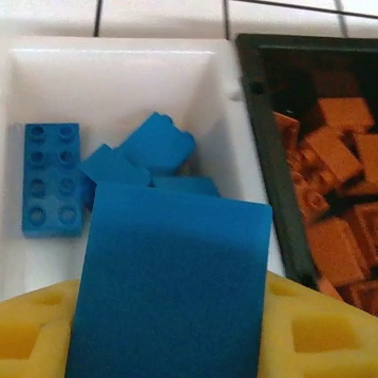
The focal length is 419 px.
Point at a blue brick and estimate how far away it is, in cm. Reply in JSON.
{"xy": [167, 281], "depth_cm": 6.6}
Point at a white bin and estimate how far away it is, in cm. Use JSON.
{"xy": [115, 49], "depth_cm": 20.5}
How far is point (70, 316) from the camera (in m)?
0.07
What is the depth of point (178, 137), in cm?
23.7
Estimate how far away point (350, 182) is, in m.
0.25
